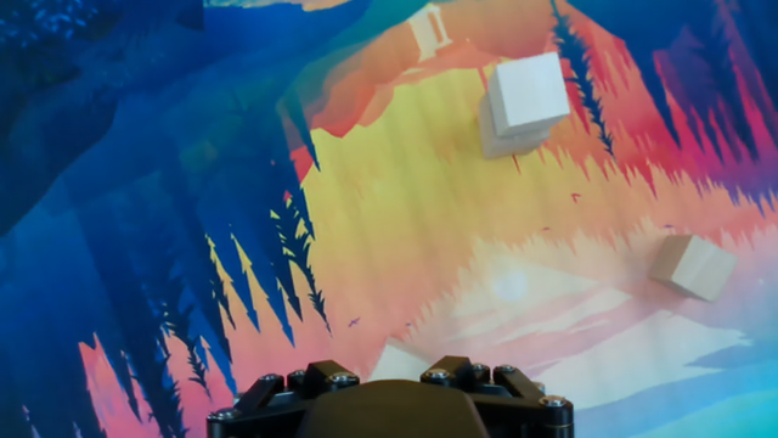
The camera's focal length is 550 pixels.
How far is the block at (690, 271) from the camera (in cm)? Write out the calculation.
Real size ~ 3.3 cm
Opposite edges: (680, 292), (705, 241)
Apparent size = sqrt((705 - 680)**2 + (292 - 241)**2) = 57 px
Distance from the camera = focal length * real size / apparent size = 550 * 3.3 / 57 = 31.8 cm
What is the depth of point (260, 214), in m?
0.35
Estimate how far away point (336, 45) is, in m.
0.35
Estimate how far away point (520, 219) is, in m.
0.35
